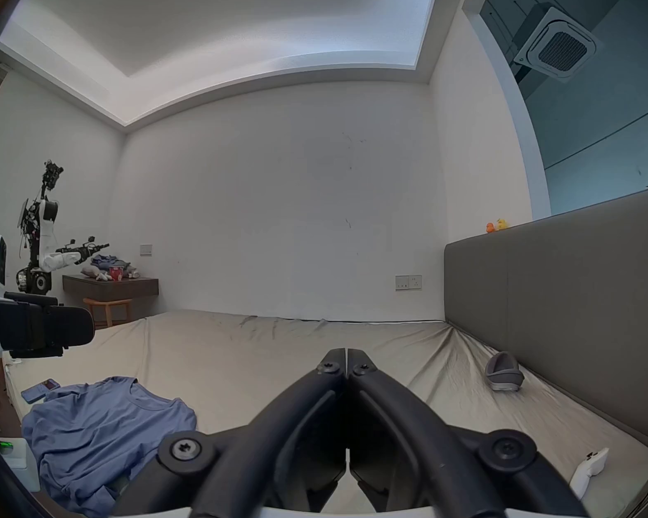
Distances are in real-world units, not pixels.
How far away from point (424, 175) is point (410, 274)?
2.292ft

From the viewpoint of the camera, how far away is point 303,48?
5.052 feet

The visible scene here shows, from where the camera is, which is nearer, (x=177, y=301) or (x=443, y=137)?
(x=443, y=137)

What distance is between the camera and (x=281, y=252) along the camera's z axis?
5.219ft

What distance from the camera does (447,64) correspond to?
1.041m

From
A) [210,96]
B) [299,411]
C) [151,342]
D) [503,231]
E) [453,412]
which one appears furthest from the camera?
[210,96]

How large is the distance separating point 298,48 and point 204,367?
95.76 inches

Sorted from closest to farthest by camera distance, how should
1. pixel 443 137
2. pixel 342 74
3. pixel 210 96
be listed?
pixel 443 137
pixel 342 74
pixel 210 96

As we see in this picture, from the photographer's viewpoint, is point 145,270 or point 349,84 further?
point 145,270

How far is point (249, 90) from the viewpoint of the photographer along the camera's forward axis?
5.503 feet

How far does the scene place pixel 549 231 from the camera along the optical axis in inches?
17.74

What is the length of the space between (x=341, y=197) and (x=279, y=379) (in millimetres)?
1198

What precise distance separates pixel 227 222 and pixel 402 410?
1791 millimetres

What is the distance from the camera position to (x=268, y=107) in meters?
1.655

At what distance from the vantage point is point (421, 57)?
1.208 meters

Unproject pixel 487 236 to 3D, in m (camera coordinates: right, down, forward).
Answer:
(0.698, -0.094, 0.836)

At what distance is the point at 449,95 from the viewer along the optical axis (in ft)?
3.720

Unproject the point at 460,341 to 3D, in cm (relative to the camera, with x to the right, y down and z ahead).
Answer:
(63.2, 39.7, 93.2)

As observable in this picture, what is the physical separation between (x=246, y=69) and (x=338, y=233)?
1763 mm

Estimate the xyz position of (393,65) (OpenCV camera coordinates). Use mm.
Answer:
(519, -1557, 1398)

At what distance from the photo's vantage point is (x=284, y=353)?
952 mm

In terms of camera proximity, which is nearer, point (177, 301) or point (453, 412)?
point (453, 412)

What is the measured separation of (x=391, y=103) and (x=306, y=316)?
67.77 inches
